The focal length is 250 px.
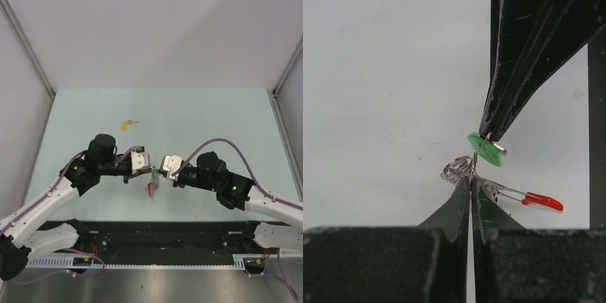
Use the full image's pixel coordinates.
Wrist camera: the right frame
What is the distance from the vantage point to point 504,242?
32 millimetres

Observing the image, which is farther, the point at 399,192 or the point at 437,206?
the point at 399,192

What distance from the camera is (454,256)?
0.050m

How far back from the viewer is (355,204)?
407 mm

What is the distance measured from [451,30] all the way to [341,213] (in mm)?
366

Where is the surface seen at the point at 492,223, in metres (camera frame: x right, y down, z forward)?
(0.013, 0.023, 0.080)

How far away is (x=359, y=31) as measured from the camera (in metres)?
0.511

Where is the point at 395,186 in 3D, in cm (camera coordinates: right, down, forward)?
(-9.1, 5.5, 39.4)

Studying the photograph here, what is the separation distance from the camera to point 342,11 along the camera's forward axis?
54.1 centimetres

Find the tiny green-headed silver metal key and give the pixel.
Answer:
(485,150)

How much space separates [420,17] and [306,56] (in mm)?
257

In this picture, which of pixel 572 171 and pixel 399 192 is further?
pixel 399 192

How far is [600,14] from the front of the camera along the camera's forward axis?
0.258 ft

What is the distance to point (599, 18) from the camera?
0.079 meters

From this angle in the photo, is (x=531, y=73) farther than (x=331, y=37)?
No

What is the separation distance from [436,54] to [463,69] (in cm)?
6.1

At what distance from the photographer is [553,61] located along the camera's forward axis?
0.094 metres

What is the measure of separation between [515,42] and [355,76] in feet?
1.482

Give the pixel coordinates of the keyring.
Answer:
(457, 168)
